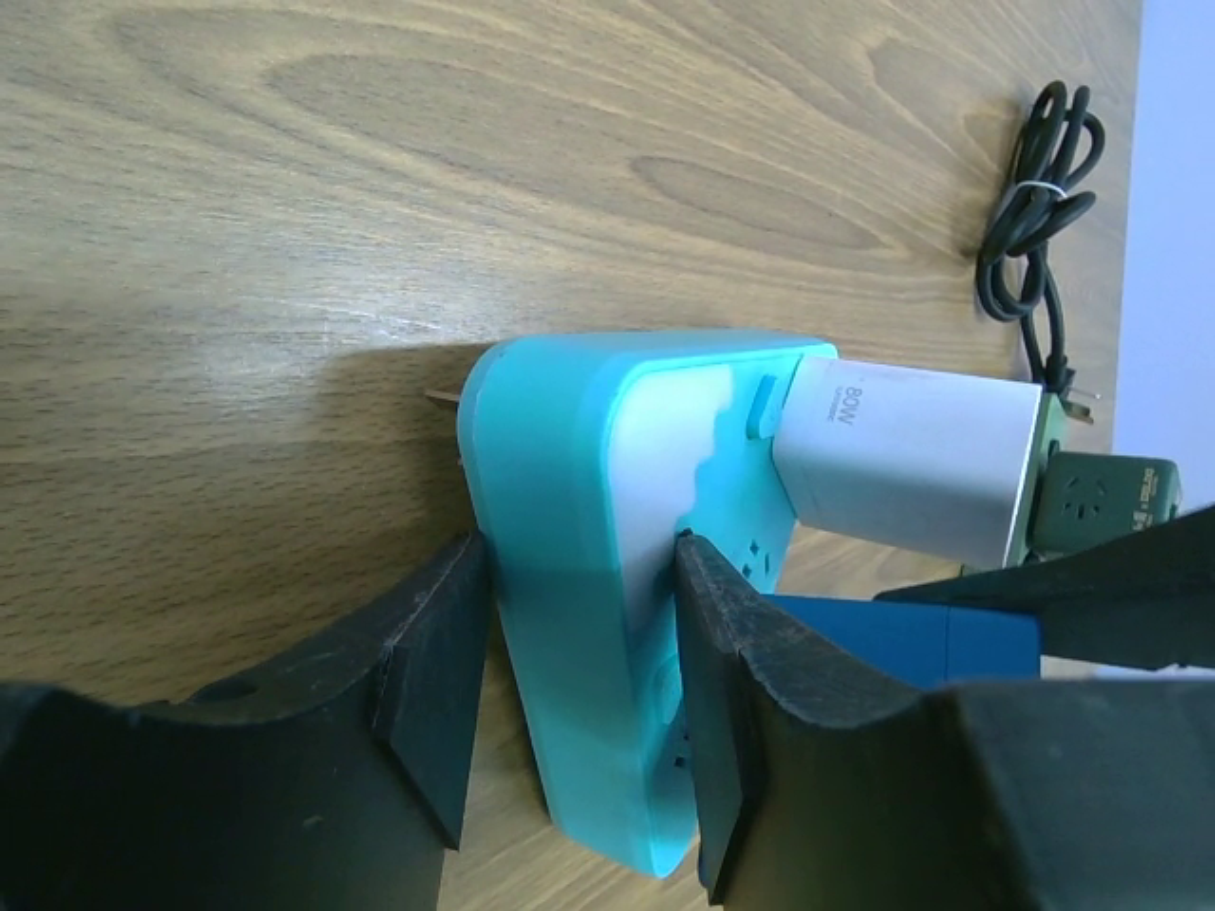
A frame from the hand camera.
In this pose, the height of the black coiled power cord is 3.8 cm.
